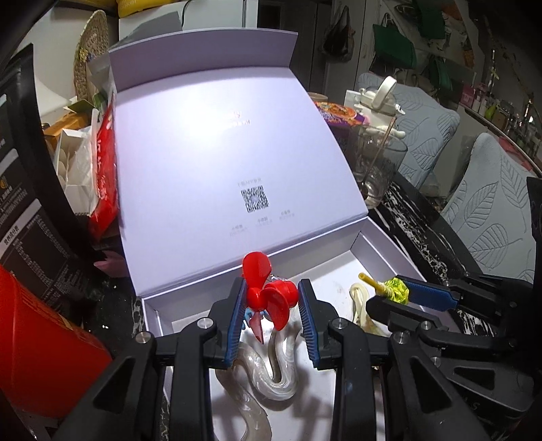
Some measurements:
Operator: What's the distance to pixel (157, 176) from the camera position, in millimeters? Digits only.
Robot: 145
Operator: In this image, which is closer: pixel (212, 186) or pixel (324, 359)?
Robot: pixel (324, 359)
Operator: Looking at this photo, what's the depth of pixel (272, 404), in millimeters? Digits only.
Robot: 125
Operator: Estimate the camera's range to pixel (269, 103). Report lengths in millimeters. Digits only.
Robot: 192
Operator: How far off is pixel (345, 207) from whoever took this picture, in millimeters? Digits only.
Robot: 190
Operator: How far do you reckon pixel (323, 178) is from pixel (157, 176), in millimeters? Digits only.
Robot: 148
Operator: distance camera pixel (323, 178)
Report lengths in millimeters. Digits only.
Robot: 189
